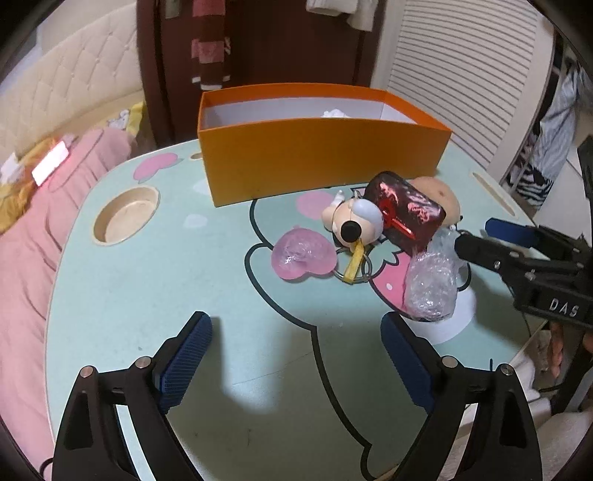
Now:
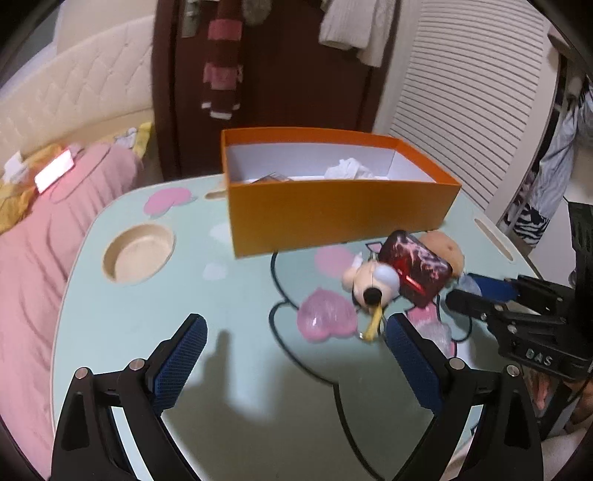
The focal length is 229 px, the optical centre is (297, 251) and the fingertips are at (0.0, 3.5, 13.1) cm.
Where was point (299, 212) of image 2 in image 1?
[275, 154]
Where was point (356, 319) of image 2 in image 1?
[336, 258]
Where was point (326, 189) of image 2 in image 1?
[304, 129]
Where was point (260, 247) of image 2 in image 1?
[240, 195]
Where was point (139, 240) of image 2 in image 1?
[128, 205]
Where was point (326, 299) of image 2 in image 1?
[304, 236]
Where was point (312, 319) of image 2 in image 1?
[287, 256]
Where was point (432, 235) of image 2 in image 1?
[424, 180]
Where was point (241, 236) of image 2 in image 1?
[219, 183]
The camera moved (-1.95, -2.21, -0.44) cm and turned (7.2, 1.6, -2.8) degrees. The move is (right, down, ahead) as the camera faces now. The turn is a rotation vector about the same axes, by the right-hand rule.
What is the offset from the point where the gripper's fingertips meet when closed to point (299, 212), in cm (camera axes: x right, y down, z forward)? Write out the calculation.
Match in image 1: (275, 154)
Lens distortion: too large to triangulate
Estimated depth ≈ 16.2 cm
Right of the camera = (x - centre x) × depth / focal length = (299 - 297) × 16.2 / 229 = 0.1 cm
Down from the camera = (y - centre y) × depth / focal length = (212 - 251) × 16.2 / 229 = -2.8 cm
Offset = (right, down, depth) - fingertips = (0.1, -2.8, 16.2) - (0.0, 3.5, 13.1) = (0.1, -6.3, 3.1) cm
Between the fingers? no
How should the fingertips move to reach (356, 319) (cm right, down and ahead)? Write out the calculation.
Match in image 1: (336, 258)
Lens distortion: too large to triangulate
Estimated depth ≈ 14.0 cm
Right of the camera ≈ 3.9 cm
Down from the camera ≈ 4.4 cm
Offset = (right, down, depth) - fingertips = (3.9, 4.4, 14.0) - (0.0, 3.5, 13.1) = (3.9, 0.9, 0.9) cm
Between the fingers? maybe
